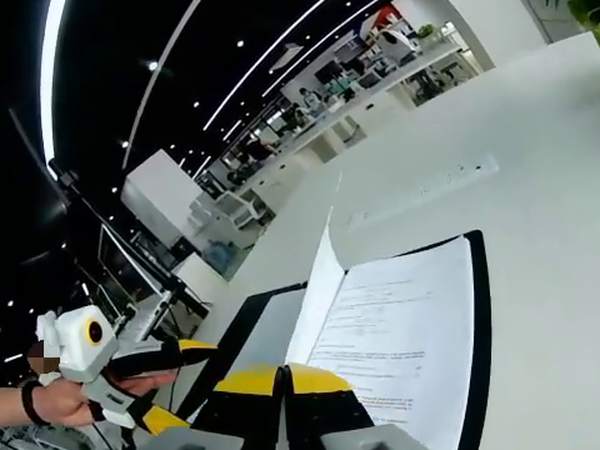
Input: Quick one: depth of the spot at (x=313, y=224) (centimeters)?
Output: 66
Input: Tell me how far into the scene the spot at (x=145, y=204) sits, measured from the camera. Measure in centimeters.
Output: 414
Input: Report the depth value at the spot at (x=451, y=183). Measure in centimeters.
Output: 36
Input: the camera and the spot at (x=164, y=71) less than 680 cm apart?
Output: Yes
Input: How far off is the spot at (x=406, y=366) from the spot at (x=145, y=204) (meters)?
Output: 4.88
